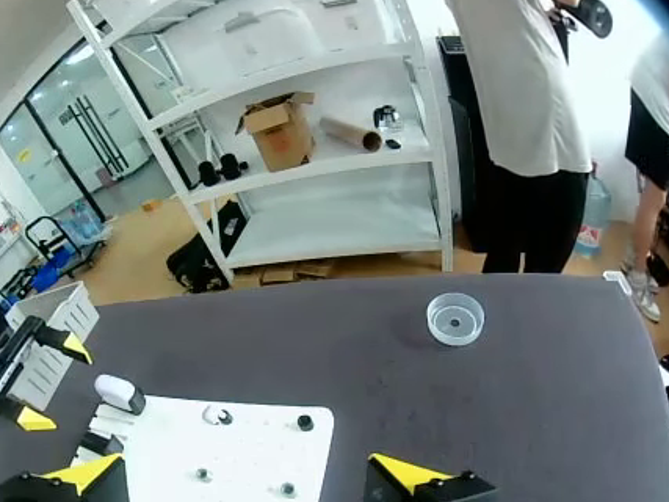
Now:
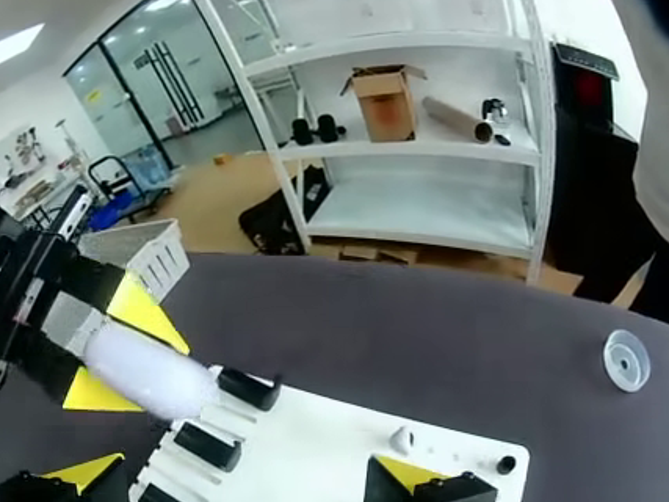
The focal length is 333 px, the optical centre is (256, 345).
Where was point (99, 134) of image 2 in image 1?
[33, 193]
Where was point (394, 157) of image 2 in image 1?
[297, 181]
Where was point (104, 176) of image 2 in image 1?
[41, 236]
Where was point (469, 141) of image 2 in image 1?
[361, 153]
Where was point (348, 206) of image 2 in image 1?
[265, 234]
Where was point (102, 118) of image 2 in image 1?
[34, 177]
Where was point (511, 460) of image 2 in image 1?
[307, 418]
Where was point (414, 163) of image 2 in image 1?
[321, 183]
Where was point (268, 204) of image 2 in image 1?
[192, 245]
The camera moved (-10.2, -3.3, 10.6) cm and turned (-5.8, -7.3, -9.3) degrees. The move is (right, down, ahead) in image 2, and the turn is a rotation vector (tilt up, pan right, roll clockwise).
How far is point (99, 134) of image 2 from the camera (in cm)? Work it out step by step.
Match in image 1: (33, 193)
Lens distortion: too large to triangulate
Depth ≈ 340.5 cm
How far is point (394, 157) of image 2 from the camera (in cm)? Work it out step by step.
Match in image 1: (297, 181)
Lens distortion: too large to triangulate
Depth ≈ 147.1 cm
